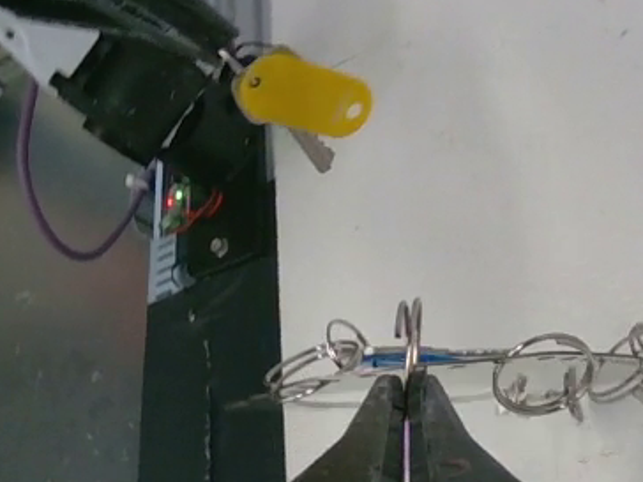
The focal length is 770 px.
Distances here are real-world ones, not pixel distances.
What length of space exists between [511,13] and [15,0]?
0.404 m

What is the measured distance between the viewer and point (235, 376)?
54.7 centimetres

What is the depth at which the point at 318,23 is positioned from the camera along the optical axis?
2.175 feet

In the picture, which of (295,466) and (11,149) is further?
(11,149)

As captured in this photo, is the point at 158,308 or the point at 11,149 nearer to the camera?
the point at 158,308

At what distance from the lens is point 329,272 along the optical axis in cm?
54.0

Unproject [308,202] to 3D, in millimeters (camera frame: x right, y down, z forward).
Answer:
(-8, -28, 580)

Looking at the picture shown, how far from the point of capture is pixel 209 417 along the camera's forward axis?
54.5 centimetres

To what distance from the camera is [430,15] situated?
593 mm

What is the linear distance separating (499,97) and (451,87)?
0.138 feet

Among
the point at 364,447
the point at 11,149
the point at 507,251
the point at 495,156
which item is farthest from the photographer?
the point at 11,149

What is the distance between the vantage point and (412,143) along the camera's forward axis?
1.795 feet

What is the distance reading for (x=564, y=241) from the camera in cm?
44.6

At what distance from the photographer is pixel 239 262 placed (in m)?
0.592

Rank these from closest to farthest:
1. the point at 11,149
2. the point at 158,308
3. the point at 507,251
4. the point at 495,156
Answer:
1. the point at 507,251
2. the point at 495,156
3. the point at 158,308
4. the point at 11,149

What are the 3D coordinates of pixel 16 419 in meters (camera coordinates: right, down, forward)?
(-0.253, 0.151, 0.663)

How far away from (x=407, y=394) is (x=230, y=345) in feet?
1.450

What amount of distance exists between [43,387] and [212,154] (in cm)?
24.7

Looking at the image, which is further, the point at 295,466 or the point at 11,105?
the point at 11,105

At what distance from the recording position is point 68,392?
640mm

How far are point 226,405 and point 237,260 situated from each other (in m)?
0.113

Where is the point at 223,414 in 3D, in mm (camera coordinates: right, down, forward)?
(-67, 122, 539)

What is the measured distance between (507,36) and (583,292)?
0.687 feet
